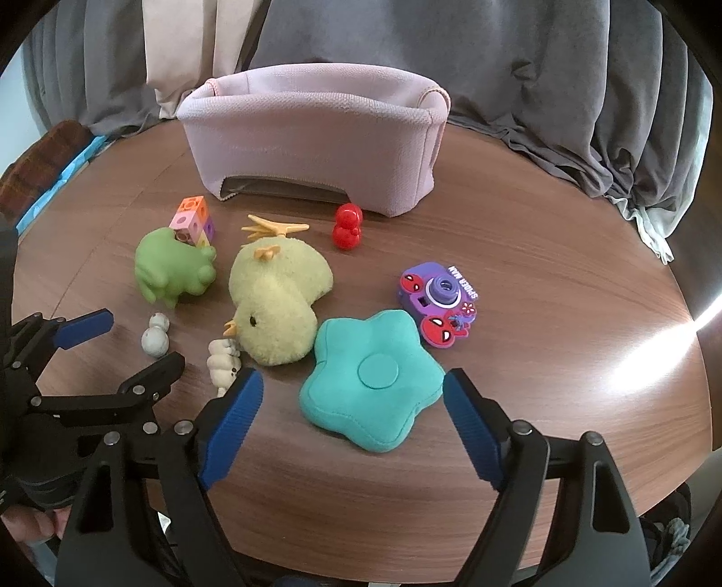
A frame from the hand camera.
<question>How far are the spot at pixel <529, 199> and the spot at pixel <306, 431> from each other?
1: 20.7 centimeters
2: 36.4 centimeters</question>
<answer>2</answer>
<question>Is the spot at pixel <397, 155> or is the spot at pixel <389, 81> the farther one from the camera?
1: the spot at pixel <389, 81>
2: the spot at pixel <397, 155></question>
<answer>1</answer>
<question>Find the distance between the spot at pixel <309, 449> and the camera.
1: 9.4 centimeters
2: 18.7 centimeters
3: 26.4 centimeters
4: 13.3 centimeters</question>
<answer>4</answer>
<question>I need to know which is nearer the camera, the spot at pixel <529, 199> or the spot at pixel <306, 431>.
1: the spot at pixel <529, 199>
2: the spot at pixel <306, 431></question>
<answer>2</answer>
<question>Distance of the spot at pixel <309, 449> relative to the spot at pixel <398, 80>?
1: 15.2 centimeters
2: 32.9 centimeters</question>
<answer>2</answer>
